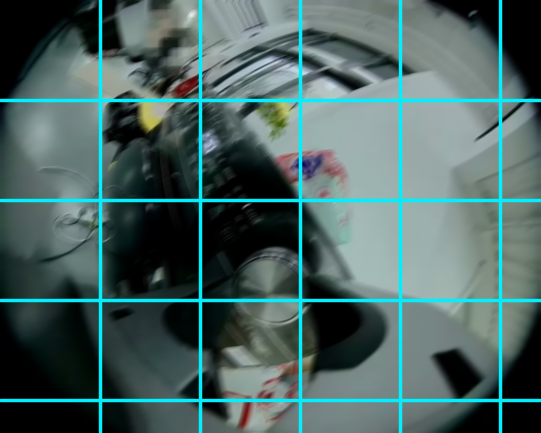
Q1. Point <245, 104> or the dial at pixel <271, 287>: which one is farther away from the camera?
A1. In this photo, of point <245, 104> and the dial at pixel <271, 287>, the more distant one is point <245, 104>.

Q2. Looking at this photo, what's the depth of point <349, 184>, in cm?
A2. Point <349, 184> appears at a camera distance of 79.8 cm.

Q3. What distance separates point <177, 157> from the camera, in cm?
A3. Seen from the camera, point <177, 157> lies at a depth of 15.3 cm.

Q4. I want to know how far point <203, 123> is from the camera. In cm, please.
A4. Seen from the camera, point <203, 123> lies at a depth of 15.4 cm.

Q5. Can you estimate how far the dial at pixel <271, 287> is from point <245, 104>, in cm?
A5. Between point <245, 104> and the dial at pixel <271, 287>, the distance is 111.2 cm.

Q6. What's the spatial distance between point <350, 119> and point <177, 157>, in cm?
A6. The estimated distance from point <177, 157> to point <350, 119> is 128.7 cm.

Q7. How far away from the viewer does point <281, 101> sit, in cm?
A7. Relative to the camera, point <281, 101> sits at a depth of 28.8 cm.

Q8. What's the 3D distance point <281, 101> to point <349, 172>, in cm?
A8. Going straight from point <281, 101> to point <349, 172> covers 74.7 cm.

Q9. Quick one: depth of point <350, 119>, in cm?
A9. The estimated depth of point <350, 119> from the camera is 83.2 cm.

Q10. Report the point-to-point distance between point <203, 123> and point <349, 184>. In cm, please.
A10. In the real scene, point <203, 123> and point <349, 184> are separated by 92.3 cm, point to point.

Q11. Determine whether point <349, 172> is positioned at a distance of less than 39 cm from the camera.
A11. No

